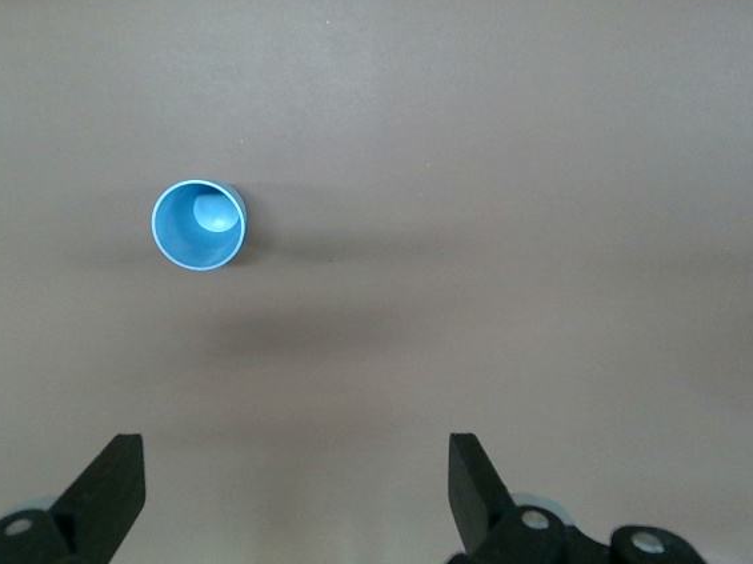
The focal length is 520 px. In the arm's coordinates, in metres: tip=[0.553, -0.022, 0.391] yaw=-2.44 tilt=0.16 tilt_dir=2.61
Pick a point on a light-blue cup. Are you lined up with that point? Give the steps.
Light-blue cup: at (200, 214)
Where the gripper would land: (300, 221)
Gap right in the picture ≈ -0.103 m
Gap up in the picture ≈ 0.011 m
Picture right, in the arm's axes = (cos(yaw), sin(yaw)) = (cos(-2.44), sin(-2.44)) = (-0.764, -0.645)
Picture up, in the arm's axes = (-sin(yaw), cos(yaw)) = (0.645, -0.764)
Move = gap right * picture right + gap up * picture up = -0.103 * (-0.764, -0.645) + 0.011 * (0.645, -0.764) = (0.086, 0.058) m
New position = tip + move = (0.553, -0.022) + (0.086, 0.058) = (0.639, 0.036) m
Distance to move = sqrt(0.086^2 + 0.058^2) = 0.104 m
Lined up (within 0.02 m)? 0.104 >= 0.02, so no
